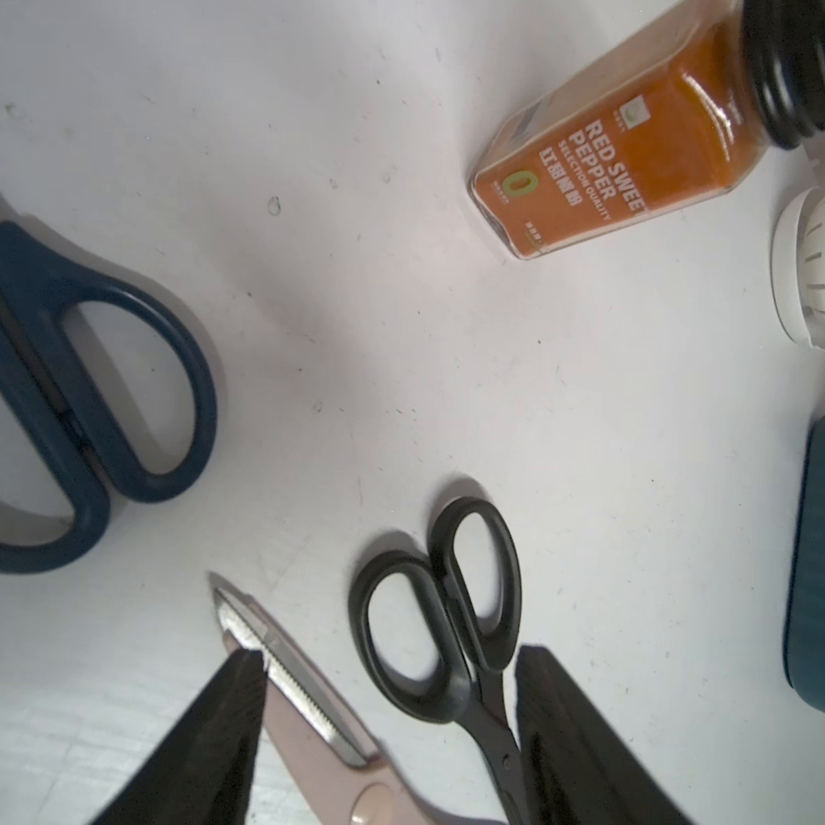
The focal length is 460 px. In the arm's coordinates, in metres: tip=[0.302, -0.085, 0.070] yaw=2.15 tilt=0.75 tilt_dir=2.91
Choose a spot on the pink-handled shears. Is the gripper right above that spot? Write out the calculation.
Pink-handled shears: at (305, 686)
Spot straight below the gripper: (284, 580)
Offset right in the image ≈ 0.007 m
Offset up in the image ≈ -0.032 m
Image right, in the arm's axes = (cos(yaw), sin(yaw)) = (cos(2.15), sin(2.15)) = (-0.547, 0.837)
Image up, in the arm's axes = (-sin(yaw), cos(yaw)) = (-0.837, -0.547)
Move = offset right × image right + offset up × image up = 0.007 × (-0.547, 0.837) + (-0.032) × (-0.837, -0.547) = (0.023, 0.023) m
Target = tip + move = (0.302, -0.085) + (0.023, 0.023) = (0.325, -0.062) m
Distance to move = √(0.023² + 0.023²) = 0.033 m
Lined up (within 0.02 m)? 0.033 ≥ 0.02, so no
